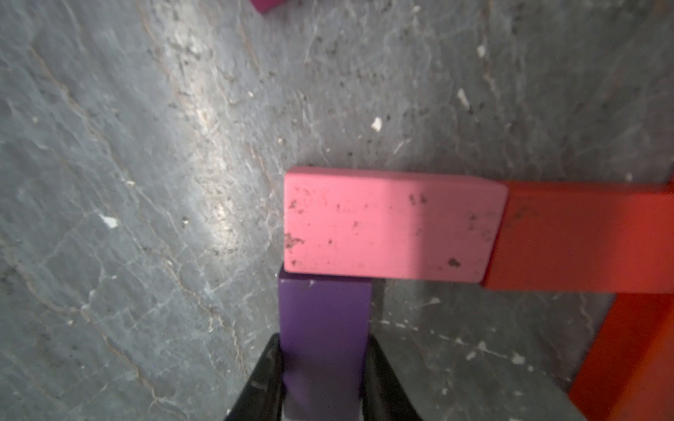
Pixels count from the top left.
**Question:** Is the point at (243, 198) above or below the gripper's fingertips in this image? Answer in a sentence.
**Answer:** The point at (243, 198) appears above the gripper's fingertips in the image.

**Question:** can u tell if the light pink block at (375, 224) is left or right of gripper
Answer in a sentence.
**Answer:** Aligning the TCP with the light pink block at (375, 224) requires a shift to the right.

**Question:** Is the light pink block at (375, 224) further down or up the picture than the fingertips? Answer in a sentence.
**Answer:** In the picture, the light pink block at (375, 224) appears further up.

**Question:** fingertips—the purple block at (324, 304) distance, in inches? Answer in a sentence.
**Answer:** The purple block at (324, 304) lies roughly 1.2 inches from the fingertips.

